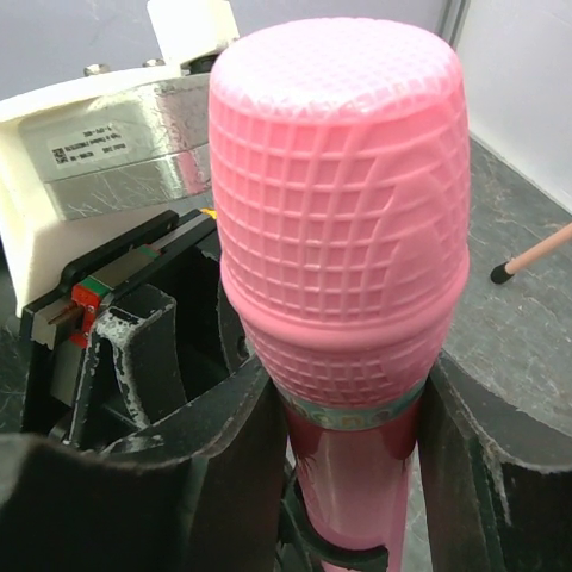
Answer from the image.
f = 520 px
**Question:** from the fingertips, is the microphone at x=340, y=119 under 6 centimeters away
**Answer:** no

